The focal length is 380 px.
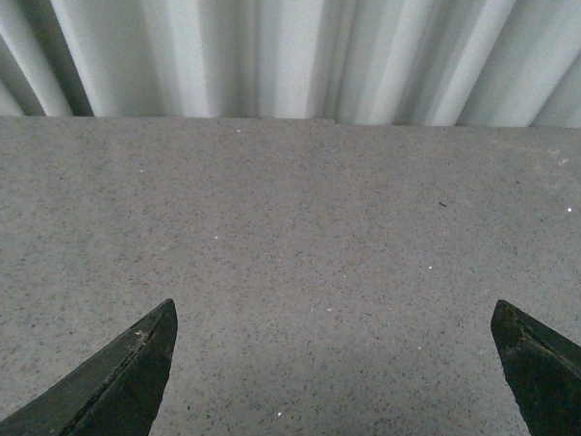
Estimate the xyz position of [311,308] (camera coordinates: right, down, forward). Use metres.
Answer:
(0.019, 0.083, 0.348)

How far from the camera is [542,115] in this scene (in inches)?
22.91

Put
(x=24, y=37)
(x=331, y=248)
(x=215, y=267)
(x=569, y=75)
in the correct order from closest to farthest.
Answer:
(x=215, y=267), (x=331, y=248), (x=24, y=37), (x=569, y=75)

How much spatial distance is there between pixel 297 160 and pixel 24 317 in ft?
1.060

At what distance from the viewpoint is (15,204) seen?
0.398 m

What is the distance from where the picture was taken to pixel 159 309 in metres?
0.091

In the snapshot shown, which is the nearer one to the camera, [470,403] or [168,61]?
[470,403]

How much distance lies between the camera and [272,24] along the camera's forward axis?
46.4 cm

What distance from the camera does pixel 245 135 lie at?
1.664ft

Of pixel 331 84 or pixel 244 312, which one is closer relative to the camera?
pixel 244 312

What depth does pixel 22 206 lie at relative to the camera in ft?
1.306

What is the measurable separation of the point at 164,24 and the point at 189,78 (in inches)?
2.64

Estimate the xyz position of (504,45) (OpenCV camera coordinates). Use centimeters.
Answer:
(28.5, -23.0, 50.6)

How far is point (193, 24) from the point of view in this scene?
43.7 cm

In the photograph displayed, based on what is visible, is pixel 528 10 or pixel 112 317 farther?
pixel 528 10

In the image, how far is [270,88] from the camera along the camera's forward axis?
0.527 m

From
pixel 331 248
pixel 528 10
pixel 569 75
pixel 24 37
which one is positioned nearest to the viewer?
pixel 331 248

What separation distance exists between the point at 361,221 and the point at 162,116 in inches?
11.90

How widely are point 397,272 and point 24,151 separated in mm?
446

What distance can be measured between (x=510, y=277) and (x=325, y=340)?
0.209 meters

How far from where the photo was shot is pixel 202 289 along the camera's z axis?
35.2 cm

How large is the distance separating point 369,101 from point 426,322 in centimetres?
32.7

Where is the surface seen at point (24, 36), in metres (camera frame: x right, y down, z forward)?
(-0.294, -0.201, 0.427)
